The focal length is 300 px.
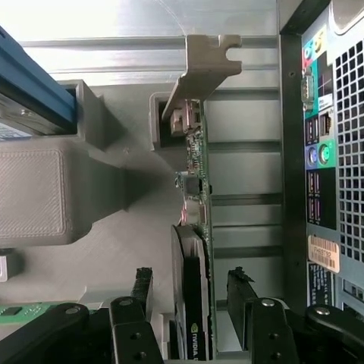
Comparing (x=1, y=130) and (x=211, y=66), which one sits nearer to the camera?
(x=211, y=66)

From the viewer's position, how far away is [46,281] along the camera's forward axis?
21.4 cm

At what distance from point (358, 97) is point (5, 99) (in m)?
0.162

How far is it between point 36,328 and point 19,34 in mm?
222

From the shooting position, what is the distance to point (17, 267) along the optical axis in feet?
0.694

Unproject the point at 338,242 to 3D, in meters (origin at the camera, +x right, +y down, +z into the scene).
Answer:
(0.090, 0.035, 0.171)

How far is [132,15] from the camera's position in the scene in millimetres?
225

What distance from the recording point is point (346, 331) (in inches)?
3.32

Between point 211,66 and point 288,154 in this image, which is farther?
point 288,154

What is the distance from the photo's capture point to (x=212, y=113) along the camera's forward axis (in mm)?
227

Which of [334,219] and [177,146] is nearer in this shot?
[334,219]

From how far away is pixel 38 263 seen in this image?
0.213 meters

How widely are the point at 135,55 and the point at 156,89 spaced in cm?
3.2

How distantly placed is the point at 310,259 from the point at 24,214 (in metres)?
0.187

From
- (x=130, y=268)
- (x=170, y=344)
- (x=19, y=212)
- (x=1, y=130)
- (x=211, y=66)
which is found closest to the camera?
(x=19, y=212)

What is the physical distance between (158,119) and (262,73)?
3.91 inches

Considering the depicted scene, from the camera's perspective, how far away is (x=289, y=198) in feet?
0.691

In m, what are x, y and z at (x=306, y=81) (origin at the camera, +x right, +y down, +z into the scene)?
(0.082, -0.066, 0.197)

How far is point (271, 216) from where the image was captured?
22.7 centimetres

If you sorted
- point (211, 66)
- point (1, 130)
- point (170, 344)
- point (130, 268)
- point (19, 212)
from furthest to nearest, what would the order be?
point (130, 268)
point (170, 344)
point (1, 130)
point (211, 66)
point (19, 212)

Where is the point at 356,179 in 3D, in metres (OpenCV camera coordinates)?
(0.090, -0.001, 0.154)

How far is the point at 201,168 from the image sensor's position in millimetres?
146

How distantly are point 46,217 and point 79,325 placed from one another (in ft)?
0.119
